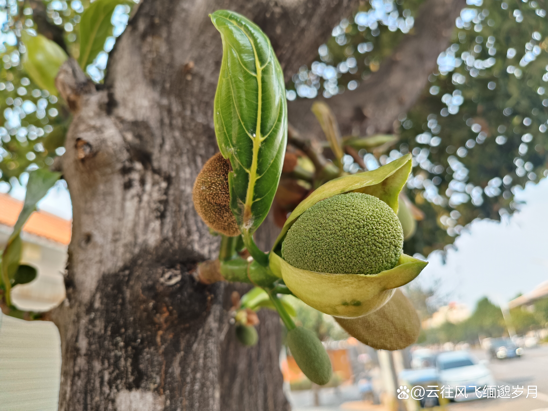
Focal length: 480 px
distance between the young green jackfruit at pixel (345, 236) and the dried brown flower spike at pixel (215, 197) - 69 mm
distance the elongated green bud at pixel (309, 355) to the green stem at pixel (281, 310) - 26 mm
camera proximity the green stem at pixel (281, 310) vs the green leaf in background at pixel (250, 119) - the green leaf in background
depth at the dried brown flower spike at pixel (215, 197) - 225 mm
line length point (177, 160) to the green leaf in background at pixel (250, 119) - 149 mm
viewer distance to the elongated green bud at pixel (309, 355) - 240 mm
